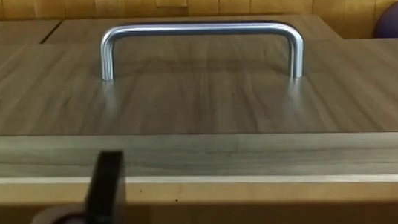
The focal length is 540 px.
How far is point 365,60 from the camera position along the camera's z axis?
0.326 m

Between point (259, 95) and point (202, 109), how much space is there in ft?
0.111

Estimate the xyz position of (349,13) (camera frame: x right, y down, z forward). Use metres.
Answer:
(0.269, -0.176, 0.994)

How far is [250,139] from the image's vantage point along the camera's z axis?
0.235 m

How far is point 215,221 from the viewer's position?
0.370 m

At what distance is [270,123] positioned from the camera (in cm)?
24.4

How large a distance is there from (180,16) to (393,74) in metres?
0.714

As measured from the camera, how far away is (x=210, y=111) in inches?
10.17

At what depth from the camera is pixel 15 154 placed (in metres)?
0.236

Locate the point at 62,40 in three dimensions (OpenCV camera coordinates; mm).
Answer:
(-204, -107, 801)

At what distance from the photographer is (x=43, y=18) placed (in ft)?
3.212

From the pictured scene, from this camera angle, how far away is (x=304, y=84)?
291 mm

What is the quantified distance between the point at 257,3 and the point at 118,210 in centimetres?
88.1

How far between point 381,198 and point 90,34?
581mm

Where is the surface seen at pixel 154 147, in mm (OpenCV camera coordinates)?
(-19, 16, 236)

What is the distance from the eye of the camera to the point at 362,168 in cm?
24.1

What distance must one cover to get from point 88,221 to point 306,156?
141 millimetres

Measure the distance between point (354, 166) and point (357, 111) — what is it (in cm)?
3.0
